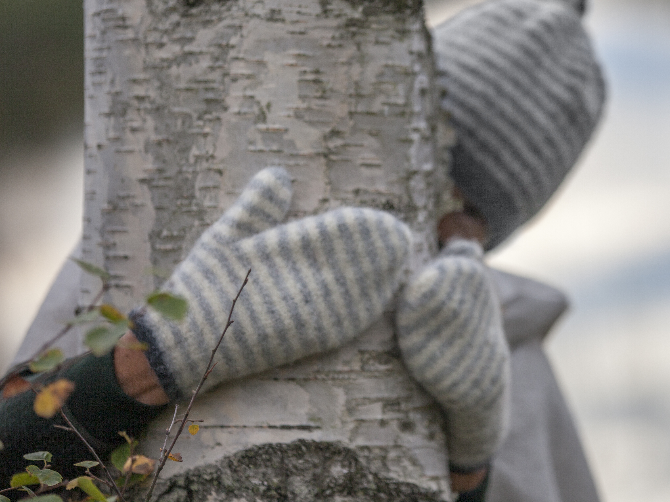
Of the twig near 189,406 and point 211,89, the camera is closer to the twig near 189,406.
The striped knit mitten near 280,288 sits seventy-eight centimetres from the camera.
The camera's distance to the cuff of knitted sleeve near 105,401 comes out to seventy-eight centimetres.
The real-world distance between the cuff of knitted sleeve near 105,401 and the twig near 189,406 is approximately fourteen centimetres.
